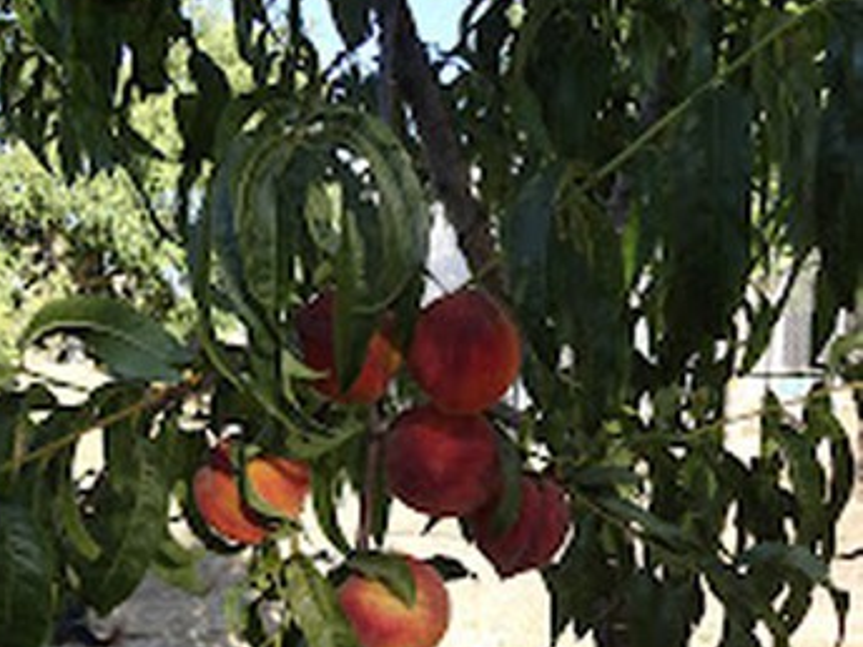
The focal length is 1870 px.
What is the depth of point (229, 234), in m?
0.98
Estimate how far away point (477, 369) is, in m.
1.14
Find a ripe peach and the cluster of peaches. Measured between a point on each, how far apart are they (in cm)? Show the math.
Ripe peach: pixel (465, 352), depth ≈ 113.4 cm
Cluster of peaches: pixel (415, 465), depth ≈ 113.7 cm
Difference in the image plane ≈ 7.5 cm
Depth difference = 113.7 - 113.4 = 0.3 cm
Straight-line distance = √(difference in the image plane² + depth difference²) = √(7.5² + 0.3²) = 7.5 cm
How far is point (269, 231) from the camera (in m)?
0.97
